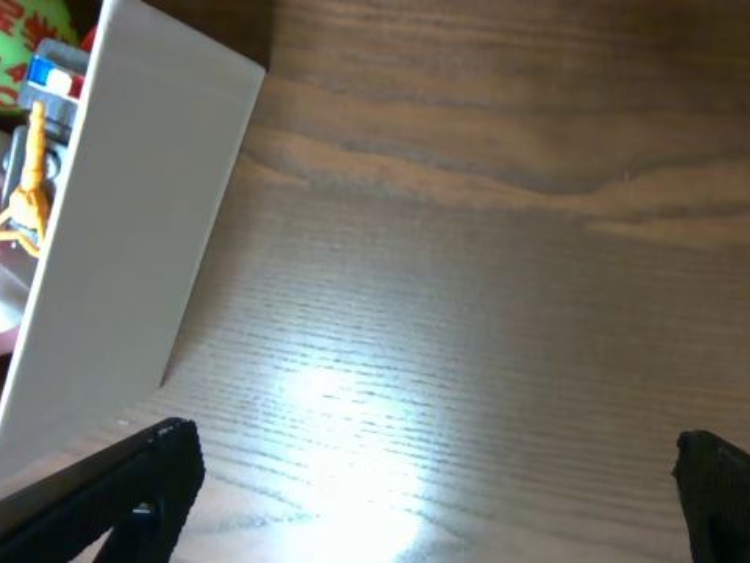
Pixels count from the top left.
Where does the orange toy located at 27,211 sit relative to the end effector, in its frame, along all three axes? Use mm.
left 159; up 14; forward 115
